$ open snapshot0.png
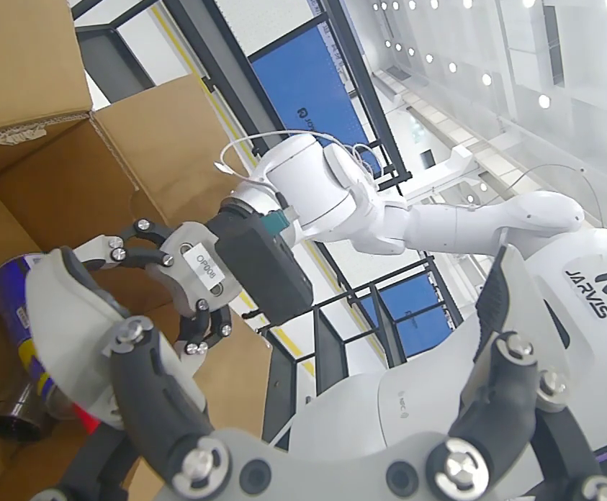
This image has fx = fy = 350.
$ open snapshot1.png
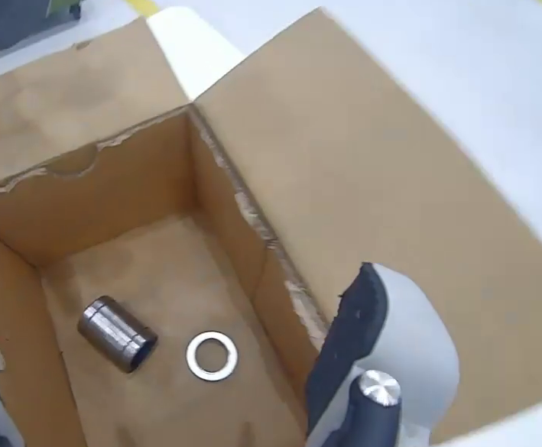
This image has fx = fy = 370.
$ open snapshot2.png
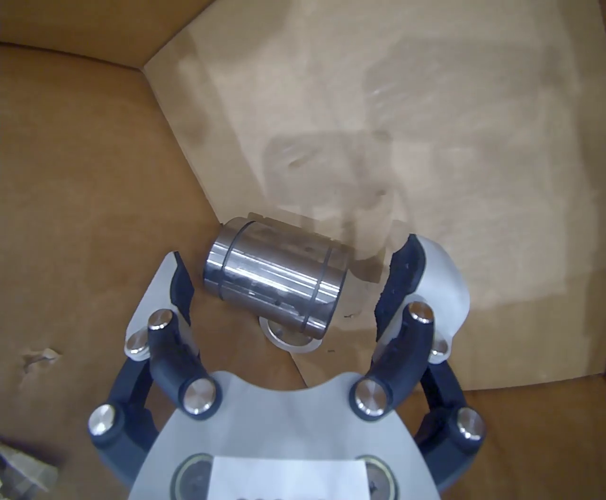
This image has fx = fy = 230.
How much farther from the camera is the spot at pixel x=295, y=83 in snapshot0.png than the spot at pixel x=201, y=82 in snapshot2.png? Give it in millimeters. 2572 millimeters
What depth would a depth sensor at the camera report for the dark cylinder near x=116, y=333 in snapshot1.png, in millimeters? 318 millimeters
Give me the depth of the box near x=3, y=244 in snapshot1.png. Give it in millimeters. 312 millimeters
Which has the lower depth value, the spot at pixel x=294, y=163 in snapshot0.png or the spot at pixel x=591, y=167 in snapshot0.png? The spot at pixel x=294, y=163 in snapshot0.png
